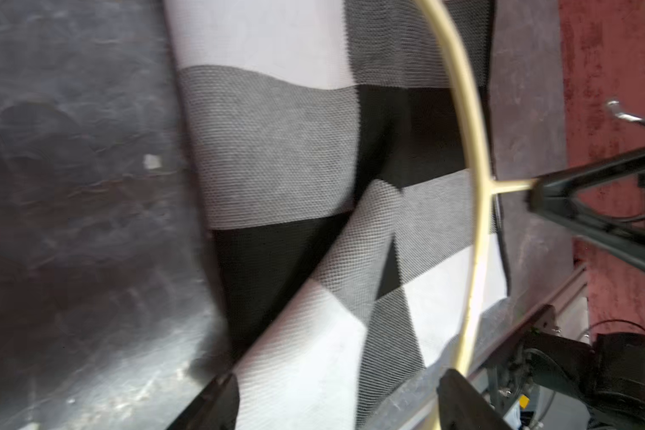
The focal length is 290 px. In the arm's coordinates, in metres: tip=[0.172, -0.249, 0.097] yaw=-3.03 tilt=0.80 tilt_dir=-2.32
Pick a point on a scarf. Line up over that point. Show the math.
Scarf: at (298, 366)
Spot straight below the gripper: (250, 322)
Gap right in the picture ≈ 0.014 m
Gap up in the picture ≈ -0.017 m
Picture right, in the arm's axes = (cos(yaw), sin(yaw)) = (cos(-3.03), sin(-3.03)) = (-0.994, -0.111)
Picture up, in the arm's axes = (-sin(yaw), cos(yaw)) = (0.111, -0.994)
Move = gap right × picture right + gap up × picture up = 0.014 × (-0.994, -0.111) + (-0.017) × (0.111, -0.994) = (-0.016, 0.015) m
Target = tip + move = (0.172, -0.249) + (-0.016, 0.015) = (0.156, -0.234) m
Length of the move = √((-0.016)² + 0.015²) = 0.022 m
Lined up before moving (within 0.02 m)? 0.022 ≥ 0.02, so no
